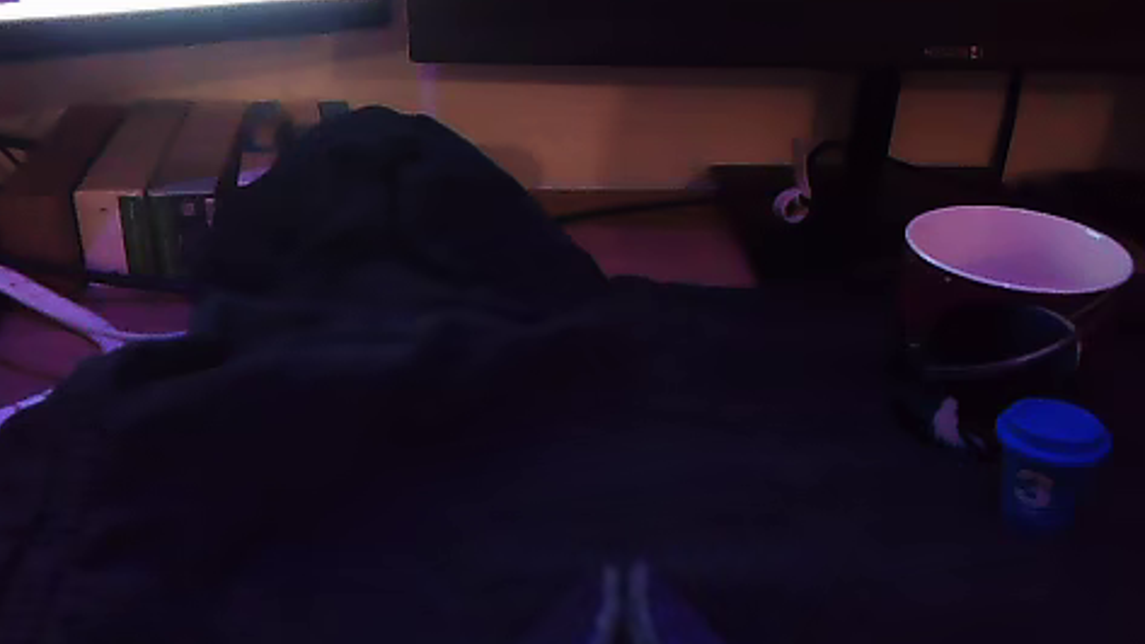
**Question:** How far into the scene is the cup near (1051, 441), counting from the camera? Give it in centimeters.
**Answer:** I'd say 36.4 centimeters.

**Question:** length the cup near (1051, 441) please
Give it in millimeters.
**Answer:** Around 44 millimeters, longest side.

